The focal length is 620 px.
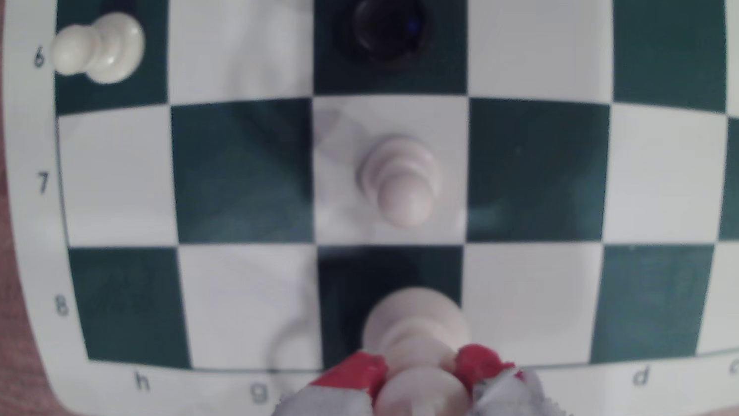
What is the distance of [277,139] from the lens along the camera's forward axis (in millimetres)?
146

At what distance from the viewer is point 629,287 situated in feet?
0.504

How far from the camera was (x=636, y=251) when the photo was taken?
5.95 inches

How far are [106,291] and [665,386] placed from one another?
0.168 m

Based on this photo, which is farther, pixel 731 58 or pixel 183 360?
pixel 183 360

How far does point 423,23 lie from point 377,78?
0.038m

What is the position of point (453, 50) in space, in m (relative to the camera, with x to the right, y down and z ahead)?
(0.019, -0.037, 0.139)

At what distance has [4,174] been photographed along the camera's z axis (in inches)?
5.90

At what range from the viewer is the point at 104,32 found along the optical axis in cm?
12.7

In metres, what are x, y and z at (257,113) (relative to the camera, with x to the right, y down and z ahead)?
(-0.027, -0.023, 0.145)

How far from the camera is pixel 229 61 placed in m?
0.141

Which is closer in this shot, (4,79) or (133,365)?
(4,79)

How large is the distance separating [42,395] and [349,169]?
0.428 feet

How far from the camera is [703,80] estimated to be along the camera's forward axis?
0.453 ft

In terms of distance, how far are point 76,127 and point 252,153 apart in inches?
2.04

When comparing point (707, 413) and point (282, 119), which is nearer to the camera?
point (282, 119)

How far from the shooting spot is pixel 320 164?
0.147 meters

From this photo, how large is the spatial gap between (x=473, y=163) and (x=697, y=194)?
64 millimetres

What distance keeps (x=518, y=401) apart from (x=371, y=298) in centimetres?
7.1

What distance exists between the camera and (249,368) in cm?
16.2

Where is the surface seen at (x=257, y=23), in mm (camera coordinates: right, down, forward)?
(-27, -45, 139)
